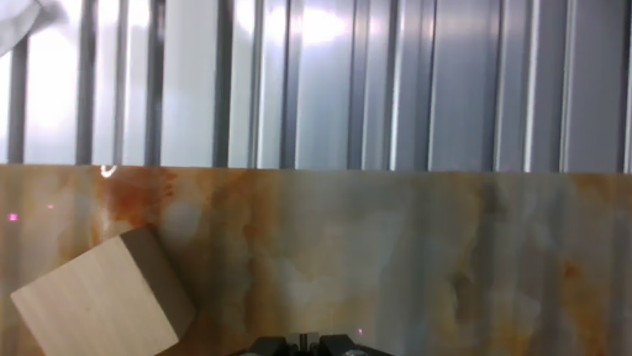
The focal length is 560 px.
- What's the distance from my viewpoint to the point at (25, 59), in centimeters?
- It's 33.1 centimeters away.
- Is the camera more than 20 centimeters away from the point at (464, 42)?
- yes
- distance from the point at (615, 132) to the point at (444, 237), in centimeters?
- It comes to 11.9 centimeters.
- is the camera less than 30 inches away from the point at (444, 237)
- yes
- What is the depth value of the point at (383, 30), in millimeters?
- 334 millimeters.
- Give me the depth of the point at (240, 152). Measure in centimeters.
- I'd say 33.2 centimeters.
